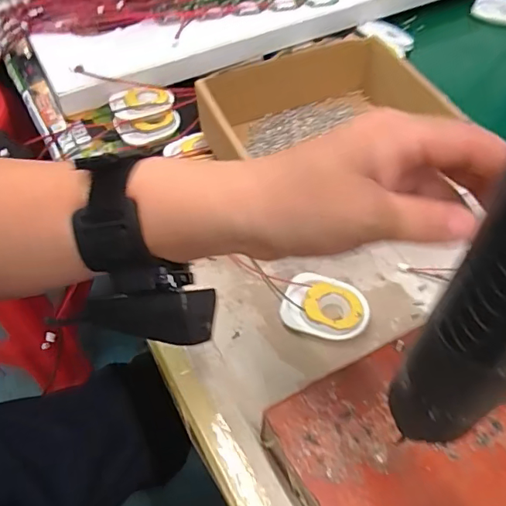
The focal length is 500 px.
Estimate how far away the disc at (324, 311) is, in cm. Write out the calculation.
Edge pixels: (279, 307), (369, 307)
Physical size: about 6.3 cm
Apparent size = 369 - 279 = 90 px
Distance from the camera = focal length * physical size / apparent size = 500 * 6.3 / 90 = 35.0 cm
